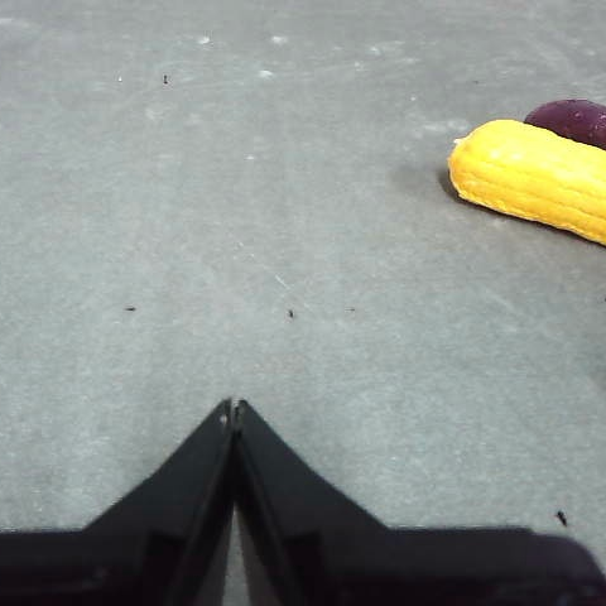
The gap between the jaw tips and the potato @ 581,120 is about 11.7 inches.
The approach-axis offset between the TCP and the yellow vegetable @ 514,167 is 7.1 inches.
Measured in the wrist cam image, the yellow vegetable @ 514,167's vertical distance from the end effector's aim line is 1.4 inches up.
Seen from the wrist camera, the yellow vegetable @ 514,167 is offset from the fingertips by 5.6 inches to the right.
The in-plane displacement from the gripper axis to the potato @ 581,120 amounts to 7.6 inches to the right and 2.2 inches up.
